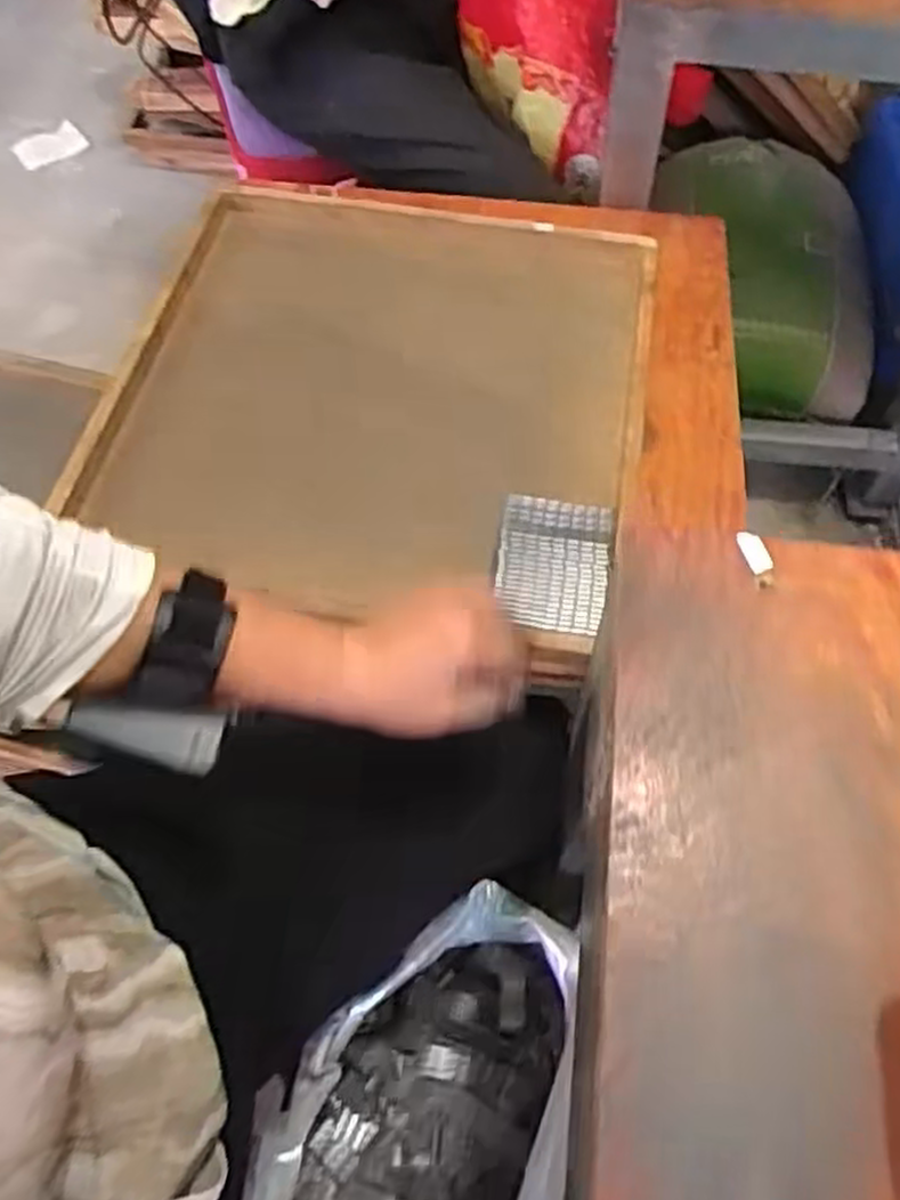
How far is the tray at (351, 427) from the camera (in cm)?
68.2
